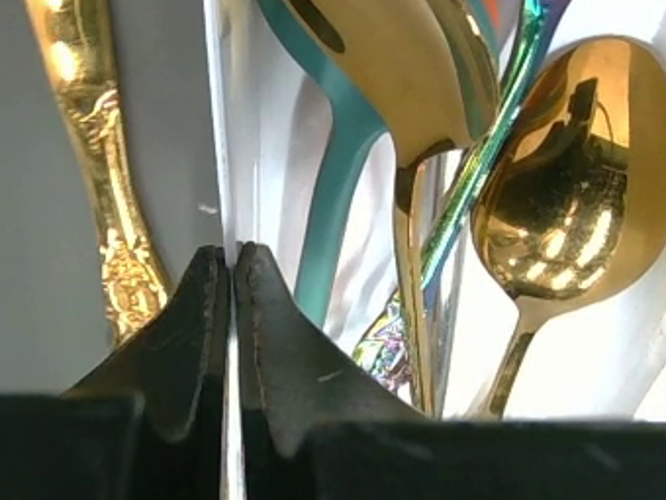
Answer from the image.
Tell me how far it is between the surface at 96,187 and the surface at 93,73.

3.1 centimeters

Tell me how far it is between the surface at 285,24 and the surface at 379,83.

1.8 centimeters

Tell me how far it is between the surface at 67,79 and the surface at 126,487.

12.6 centimeters

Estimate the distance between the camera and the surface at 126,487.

3.6 centimeters

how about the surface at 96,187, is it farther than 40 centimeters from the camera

no

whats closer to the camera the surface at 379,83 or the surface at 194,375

the surface at 194,375

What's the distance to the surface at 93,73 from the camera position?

14.4 centimeters

